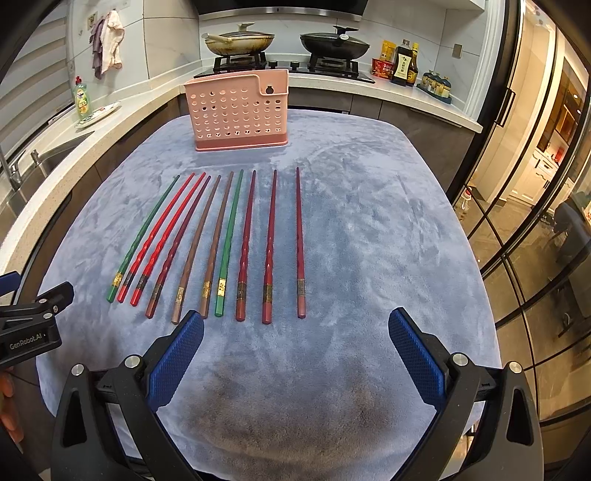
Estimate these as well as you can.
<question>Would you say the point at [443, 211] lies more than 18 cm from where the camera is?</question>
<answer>yes</answer>
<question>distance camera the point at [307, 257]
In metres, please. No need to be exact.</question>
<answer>Close to 0.25 m.</answer>
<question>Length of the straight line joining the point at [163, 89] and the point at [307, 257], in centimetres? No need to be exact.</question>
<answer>roughly 89 cm</answer>
